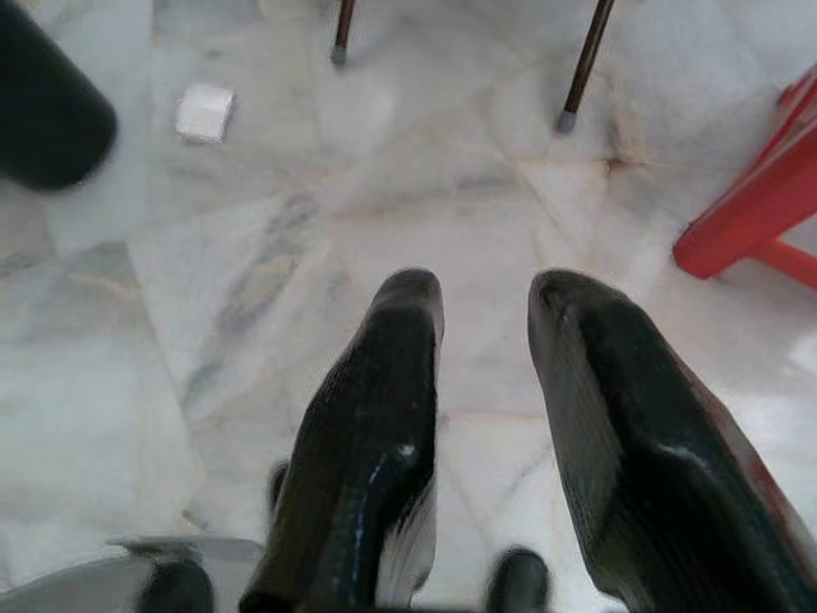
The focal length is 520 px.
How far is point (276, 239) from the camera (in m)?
0.832
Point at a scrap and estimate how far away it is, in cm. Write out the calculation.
Location: (204, 111)
Edge pixels: (176, 109), (230, 117)
Span in pixels = √((230 − 176)² + (117 − 109)²) = 55 px
Physical span ≈ 10.0 cm
Distance = focal length × physical span ÷ span in pixels = 520 × 10.0 ÷ 55 = 94.5 cm
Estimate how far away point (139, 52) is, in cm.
99.8
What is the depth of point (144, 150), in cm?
93.3
